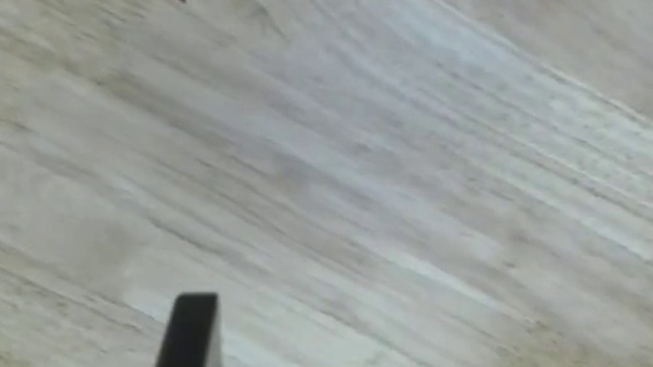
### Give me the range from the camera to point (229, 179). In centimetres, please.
39.0 cm

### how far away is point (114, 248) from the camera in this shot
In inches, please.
16.5 in

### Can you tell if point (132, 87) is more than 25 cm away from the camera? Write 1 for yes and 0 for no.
1

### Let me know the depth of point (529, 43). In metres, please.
0.340 m

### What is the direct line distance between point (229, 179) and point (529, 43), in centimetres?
13.5 cm

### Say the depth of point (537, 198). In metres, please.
0.373 m

